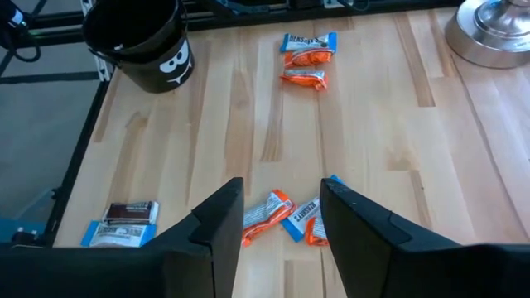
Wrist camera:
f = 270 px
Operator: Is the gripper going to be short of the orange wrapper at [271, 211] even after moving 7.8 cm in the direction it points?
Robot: Yep
